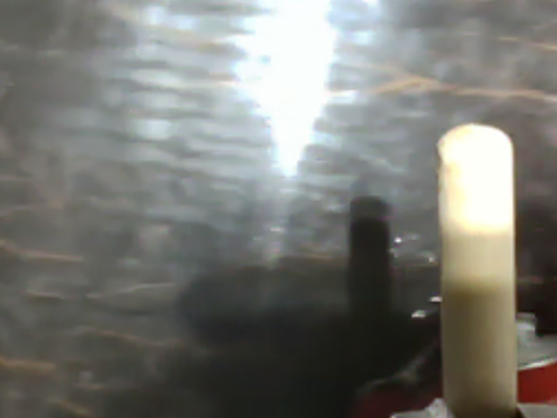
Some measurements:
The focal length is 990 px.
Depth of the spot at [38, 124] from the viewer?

Close to 37.0 centimetres.

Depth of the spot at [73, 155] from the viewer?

Close to 37.0 centimetres.

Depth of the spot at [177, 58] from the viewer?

Close to 36.9 centimetres.

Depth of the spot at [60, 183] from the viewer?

Close to 37.1 centimetres.

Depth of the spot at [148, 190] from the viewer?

Close to 37.1 centimetres.

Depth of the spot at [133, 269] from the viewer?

Close to 37.2 centimetres.

